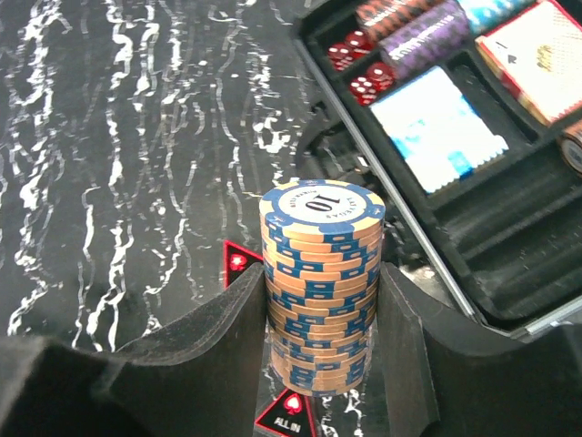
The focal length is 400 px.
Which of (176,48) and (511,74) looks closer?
(511,74)

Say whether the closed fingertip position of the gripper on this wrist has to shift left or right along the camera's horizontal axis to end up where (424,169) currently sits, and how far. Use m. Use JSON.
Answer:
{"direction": "right", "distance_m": 0.089}

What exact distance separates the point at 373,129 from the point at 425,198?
0.227 feet

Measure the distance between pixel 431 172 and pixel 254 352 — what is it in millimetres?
221

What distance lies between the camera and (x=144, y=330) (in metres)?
0.39

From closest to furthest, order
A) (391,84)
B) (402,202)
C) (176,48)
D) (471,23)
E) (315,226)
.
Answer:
1. (315,226)
2. (402,202)
3. (471,23)
4. (391,84)
5. (176,48)

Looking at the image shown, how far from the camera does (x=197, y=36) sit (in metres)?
0.47

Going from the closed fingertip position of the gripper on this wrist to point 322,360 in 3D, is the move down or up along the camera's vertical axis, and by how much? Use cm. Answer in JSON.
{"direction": "down", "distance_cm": 2.7}

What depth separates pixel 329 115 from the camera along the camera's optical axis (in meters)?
0.33

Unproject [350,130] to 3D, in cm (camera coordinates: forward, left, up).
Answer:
(30.3, -4.7, 6.8)

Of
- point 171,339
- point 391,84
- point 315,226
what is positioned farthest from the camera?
point 391,84

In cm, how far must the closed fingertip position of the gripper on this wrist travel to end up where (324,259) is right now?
3.5

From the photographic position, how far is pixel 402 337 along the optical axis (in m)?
0.10

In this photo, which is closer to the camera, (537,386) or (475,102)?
(537,386)

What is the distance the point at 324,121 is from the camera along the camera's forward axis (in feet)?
1.08

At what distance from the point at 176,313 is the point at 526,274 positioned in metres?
0.30

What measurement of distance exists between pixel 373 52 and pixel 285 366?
0.978 feet

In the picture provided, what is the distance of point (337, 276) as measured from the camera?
0.387ft

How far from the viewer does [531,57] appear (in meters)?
0.29

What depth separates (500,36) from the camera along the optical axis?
0.30 metres

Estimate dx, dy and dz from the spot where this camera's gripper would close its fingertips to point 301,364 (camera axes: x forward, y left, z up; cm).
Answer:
(-1.4, 0.9, -2.9)

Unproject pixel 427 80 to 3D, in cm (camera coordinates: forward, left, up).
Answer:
(31.1, -11.1, 11.2)

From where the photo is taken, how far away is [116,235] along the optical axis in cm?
43.1

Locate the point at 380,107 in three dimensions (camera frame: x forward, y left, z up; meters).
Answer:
(0.319, -0.074, 0.091)

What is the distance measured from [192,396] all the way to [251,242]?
304 mm

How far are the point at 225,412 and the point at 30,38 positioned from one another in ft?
2.20

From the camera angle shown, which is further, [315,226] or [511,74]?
[511,74]
